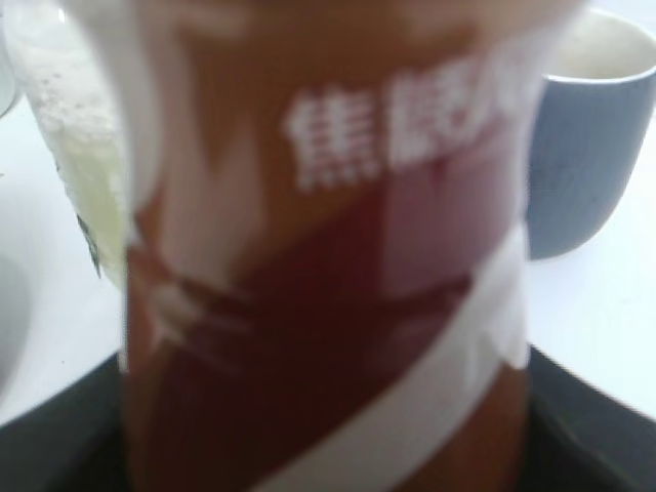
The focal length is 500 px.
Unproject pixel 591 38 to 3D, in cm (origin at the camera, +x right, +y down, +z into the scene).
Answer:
(10.6, -7.6, 20.5)

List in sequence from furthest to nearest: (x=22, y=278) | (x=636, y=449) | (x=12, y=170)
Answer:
(x=12, y=170), (x=22, y=278), (x=636, y=449)

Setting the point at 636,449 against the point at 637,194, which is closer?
the point at 636,449

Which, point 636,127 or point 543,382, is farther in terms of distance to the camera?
point 636,127

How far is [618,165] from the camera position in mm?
180

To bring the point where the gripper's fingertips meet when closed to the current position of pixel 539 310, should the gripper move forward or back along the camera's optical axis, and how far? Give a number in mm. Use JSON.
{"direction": "forward", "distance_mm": 74}

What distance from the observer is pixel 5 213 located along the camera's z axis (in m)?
0.225

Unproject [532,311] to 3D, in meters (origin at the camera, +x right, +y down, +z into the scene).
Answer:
(0.078, 0.032, 0.195)

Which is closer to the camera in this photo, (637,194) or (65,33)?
(65,33)

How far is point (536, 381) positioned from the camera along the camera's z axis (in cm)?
7.9

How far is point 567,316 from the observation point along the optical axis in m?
0.193

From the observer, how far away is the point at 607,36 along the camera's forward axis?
0.201m

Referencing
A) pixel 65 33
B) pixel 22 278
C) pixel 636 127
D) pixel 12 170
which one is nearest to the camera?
pixel 65 33

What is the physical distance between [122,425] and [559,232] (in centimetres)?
17.3

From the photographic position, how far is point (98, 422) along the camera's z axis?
71 millimetres

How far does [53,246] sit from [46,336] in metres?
0.047

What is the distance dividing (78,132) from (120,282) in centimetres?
6.4

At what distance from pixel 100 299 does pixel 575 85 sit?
17.9 centimetres

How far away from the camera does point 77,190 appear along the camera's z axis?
0.156 meters

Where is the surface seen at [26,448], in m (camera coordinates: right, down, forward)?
(-0.039, 0.028, 0.065)

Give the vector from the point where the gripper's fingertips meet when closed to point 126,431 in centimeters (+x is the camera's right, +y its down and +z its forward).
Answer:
(-2.7, 0.3, -5.0)

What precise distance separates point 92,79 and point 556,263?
184mm

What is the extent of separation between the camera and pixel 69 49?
0.404 feet

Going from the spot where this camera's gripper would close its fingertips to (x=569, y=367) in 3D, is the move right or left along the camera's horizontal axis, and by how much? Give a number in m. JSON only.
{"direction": "right", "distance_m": 0.084}

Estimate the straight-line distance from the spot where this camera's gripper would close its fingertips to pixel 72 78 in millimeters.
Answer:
89

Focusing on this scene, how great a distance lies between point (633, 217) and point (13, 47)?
249mm

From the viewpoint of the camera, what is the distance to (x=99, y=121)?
0.134 metres
